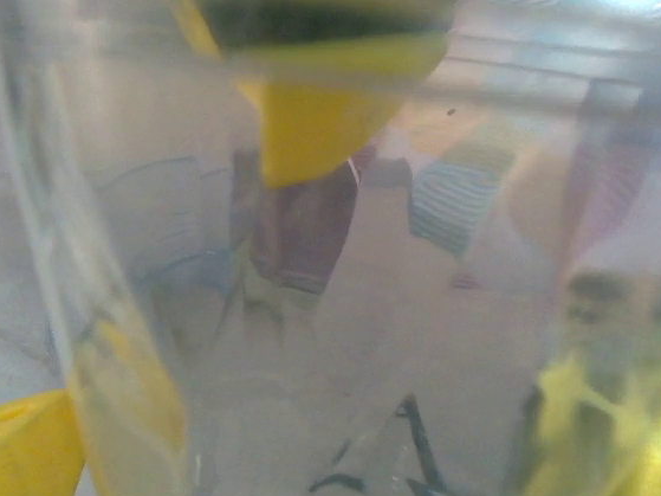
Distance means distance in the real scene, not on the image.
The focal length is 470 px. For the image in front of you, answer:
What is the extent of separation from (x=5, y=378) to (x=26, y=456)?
265mm

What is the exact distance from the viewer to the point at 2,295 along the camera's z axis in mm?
317

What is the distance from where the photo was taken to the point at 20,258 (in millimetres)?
343

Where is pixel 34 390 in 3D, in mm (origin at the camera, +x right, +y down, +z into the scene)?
(-188, 90, 287)

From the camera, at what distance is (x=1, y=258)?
33.6cm

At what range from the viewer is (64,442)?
0.084 m

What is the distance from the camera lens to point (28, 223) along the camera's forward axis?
1.210ft

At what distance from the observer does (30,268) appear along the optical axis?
341 mm

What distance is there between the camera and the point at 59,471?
0.084m

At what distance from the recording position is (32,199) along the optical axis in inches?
14.96

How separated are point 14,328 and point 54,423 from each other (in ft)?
0.920

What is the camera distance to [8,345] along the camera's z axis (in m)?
0.298

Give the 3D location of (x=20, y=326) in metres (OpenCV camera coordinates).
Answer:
(-0.213, 0.054, 0.309)

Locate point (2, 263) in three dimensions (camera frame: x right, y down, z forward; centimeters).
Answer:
(-24.3, 1.1, 33.3)
